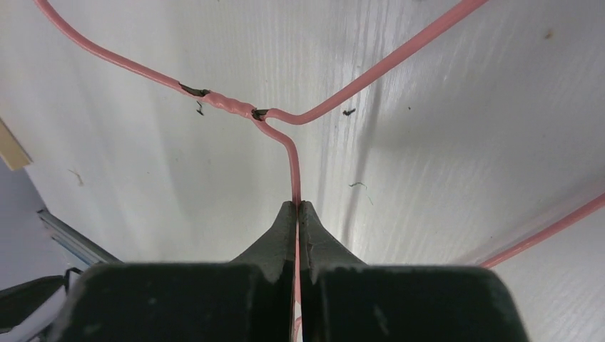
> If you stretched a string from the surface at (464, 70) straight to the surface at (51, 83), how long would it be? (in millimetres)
391 millimetres.
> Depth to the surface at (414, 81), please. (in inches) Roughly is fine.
5 inches.
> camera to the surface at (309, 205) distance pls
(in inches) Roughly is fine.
5 inches.
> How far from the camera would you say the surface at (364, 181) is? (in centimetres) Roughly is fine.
18 centimetres.
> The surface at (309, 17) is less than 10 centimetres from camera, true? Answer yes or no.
No.
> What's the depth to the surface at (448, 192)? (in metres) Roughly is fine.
0.15 metres.
